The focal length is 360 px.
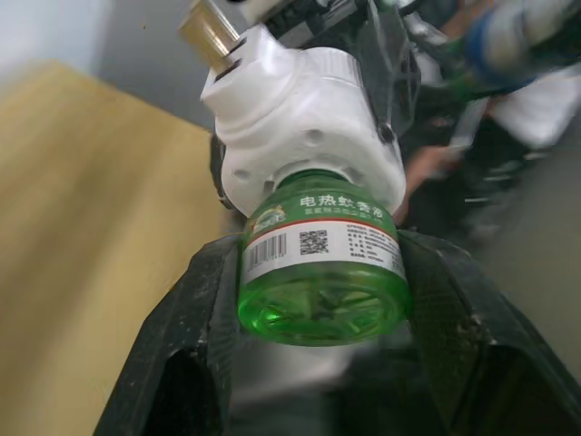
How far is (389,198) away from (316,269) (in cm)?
4.6

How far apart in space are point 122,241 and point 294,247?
32.7cm

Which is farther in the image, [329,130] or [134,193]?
[134,193]

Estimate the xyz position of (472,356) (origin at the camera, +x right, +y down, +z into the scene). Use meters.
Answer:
(0.031, 0.024, 0.060)

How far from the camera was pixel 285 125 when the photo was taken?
0.092 m

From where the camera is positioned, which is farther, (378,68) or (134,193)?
(134,193)

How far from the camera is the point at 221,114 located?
96 mm

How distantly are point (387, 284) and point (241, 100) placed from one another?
5.7cm

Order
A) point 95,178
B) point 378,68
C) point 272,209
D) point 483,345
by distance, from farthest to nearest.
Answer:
point 95,178 → point 378,68 → point 272,209 → point 483,345

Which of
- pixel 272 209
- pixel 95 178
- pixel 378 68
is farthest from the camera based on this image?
pixel 95 178

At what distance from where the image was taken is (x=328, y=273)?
72 mm

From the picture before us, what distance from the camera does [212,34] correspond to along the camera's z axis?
9.2 centimetres

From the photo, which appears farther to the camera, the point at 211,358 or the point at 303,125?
the point at 303,125

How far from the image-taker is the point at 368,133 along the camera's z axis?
0.313ft

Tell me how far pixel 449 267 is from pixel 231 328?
1.82 inches

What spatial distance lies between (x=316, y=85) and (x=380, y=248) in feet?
0.152

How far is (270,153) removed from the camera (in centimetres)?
9.7

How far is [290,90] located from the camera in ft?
0.305

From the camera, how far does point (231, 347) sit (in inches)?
2.98

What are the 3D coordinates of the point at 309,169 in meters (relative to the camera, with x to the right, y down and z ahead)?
(0.005, -0.013, 0.098)

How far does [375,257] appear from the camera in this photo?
0.250 ft

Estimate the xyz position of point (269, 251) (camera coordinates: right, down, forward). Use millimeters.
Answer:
(-4, 8, 79)

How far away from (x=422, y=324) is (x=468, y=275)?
0.052 feet
